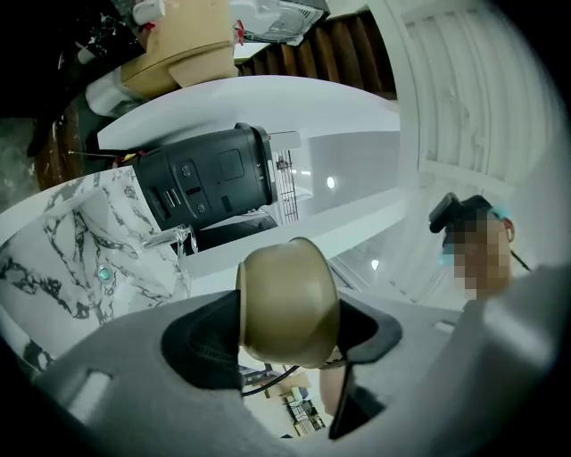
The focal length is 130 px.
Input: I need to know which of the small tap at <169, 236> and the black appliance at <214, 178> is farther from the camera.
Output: The black appliance.
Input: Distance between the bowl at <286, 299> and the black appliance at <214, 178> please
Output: 30.9 inches.
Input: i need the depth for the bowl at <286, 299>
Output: 3.5 inches.
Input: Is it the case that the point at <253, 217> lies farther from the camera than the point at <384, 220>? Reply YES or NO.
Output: YES.
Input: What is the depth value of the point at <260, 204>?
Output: 36.6 inches.
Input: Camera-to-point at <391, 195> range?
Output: 41.0 inches.
